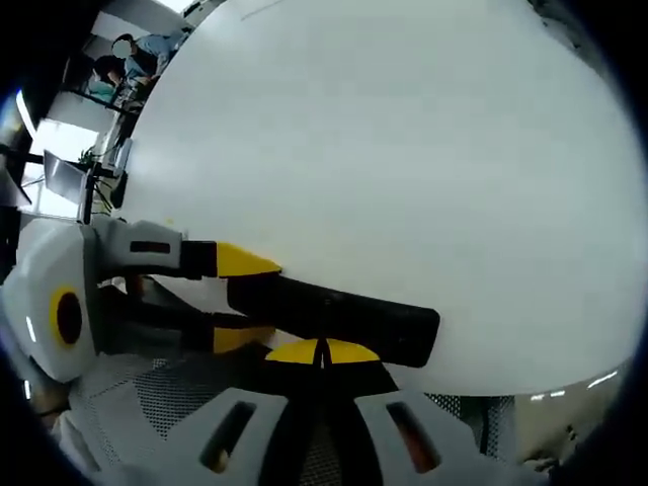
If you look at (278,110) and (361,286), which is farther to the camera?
(278,110)

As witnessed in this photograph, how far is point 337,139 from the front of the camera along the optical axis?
0.146 metres

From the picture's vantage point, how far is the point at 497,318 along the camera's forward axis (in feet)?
0.320

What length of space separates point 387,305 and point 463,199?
0.268 feet

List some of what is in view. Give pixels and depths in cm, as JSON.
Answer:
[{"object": "remote", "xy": [334, 316], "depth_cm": 13.1}]

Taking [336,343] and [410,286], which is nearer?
[336,343]

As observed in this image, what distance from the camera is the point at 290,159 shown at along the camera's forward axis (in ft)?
0.526

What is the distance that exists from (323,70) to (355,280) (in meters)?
0.192

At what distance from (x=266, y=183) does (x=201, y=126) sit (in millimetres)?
164

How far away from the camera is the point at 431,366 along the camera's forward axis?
11.1 cm

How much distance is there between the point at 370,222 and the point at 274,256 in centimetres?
7.5

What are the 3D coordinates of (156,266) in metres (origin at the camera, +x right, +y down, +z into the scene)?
(-0.099, 0.014, 0.098)

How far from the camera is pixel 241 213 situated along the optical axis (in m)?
0.176

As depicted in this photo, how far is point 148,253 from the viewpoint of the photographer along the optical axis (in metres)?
0.095

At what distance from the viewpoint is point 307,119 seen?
15.7 centimetres

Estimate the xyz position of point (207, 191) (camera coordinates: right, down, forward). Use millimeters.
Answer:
(-122, -55, 198)

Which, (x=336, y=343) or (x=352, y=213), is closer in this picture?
(x=336, y=343)

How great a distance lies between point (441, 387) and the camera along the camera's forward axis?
0.348ft
